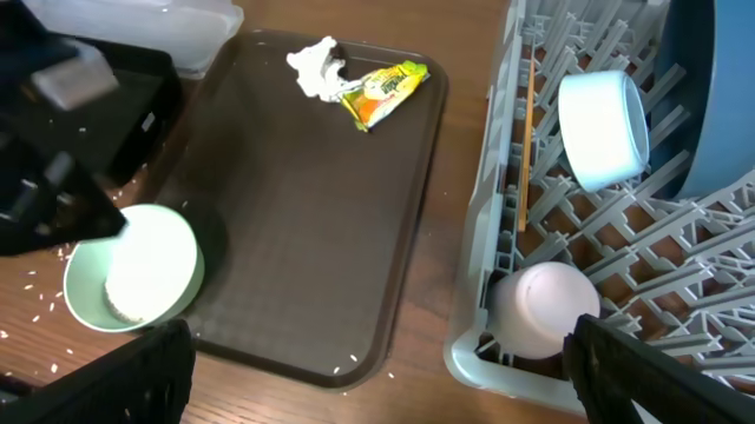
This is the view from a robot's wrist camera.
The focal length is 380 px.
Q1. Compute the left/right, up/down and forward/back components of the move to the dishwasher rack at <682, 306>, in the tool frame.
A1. right: 28.2 cm, down: 15.4 cm and forward: 21.0 cm

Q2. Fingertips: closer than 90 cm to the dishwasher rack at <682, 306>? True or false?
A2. true

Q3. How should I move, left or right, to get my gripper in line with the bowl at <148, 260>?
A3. left

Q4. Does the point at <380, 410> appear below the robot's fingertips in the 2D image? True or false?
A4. true

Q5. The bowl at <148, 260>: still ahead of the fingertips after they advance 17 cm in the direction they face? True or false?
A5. true

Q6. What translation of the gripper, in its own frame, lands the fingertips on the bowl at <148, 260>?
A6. left: 22.5 cm, down: 13.1 cm and forward: 24.8 cm

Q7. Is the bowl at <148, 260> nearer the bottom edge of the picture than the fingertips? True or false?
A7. false

